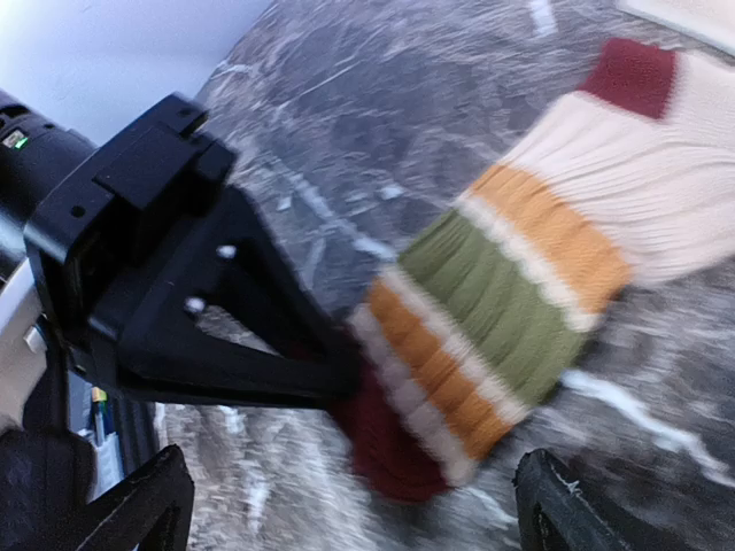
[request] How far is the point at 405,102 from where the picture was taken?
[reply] 0.177m
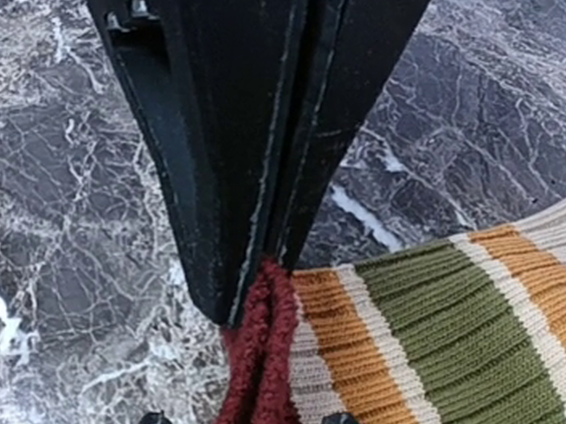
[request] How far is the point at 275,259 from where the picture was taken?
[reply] 0.103m
